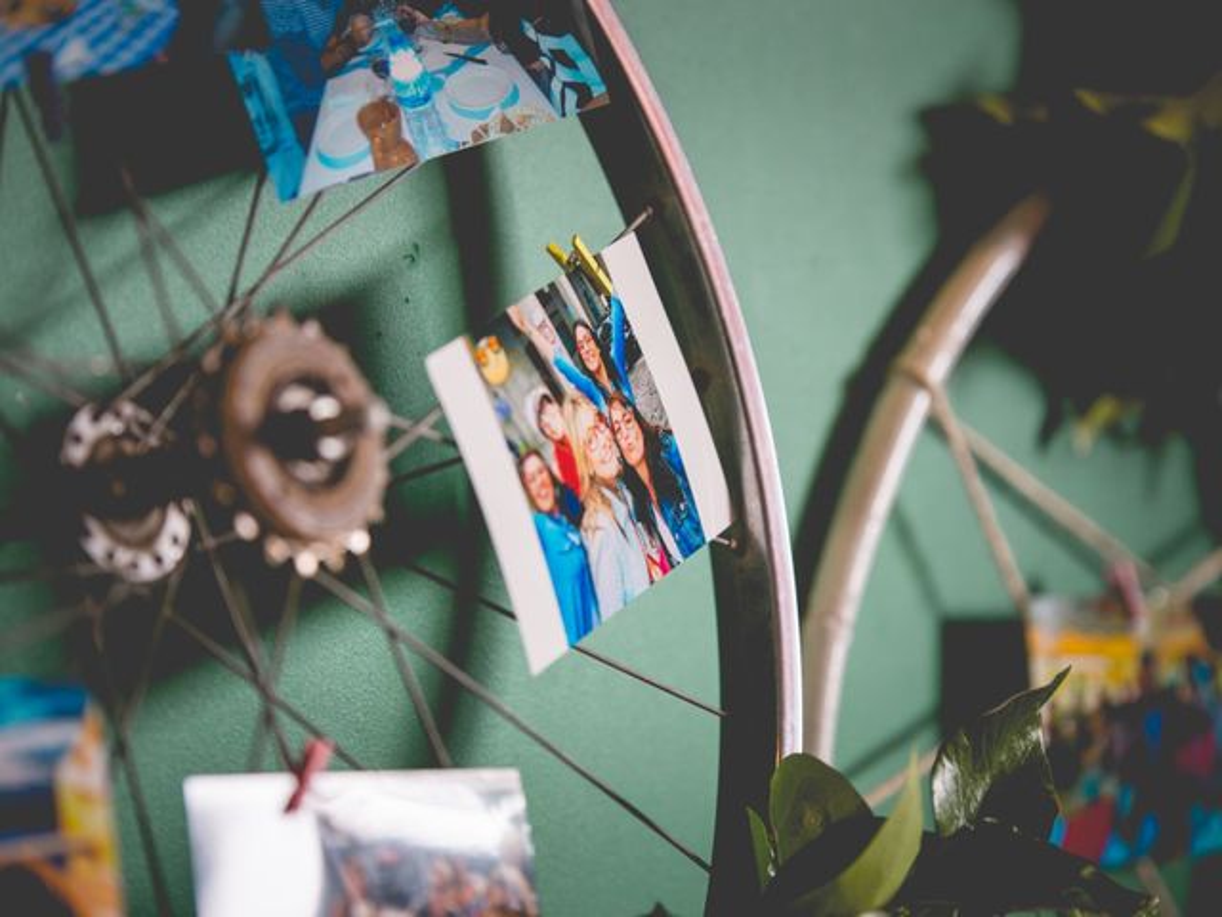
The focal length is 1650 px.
Operator: Calculate the distance from the photo with blue tones at pixel (x=585, y=447) to the wooden clothespin at pixel (x=310, y=770). A rough figure will do. Tell me briefly.
Robot: Straight line: 0.14 m.
Operator: What's the depth to the rusty gear cassette at pixel (x=294, y=442)? A rough figure will do. Tell me briefly.
Robot: Close to 0.47 m.
Operator: If I'm looking through this camera, how far away is the wooden clothespin at pixel (x=310, y=770)? A rough figure will do. Answer in a sentence.
Robot: It's 0.49 m away.
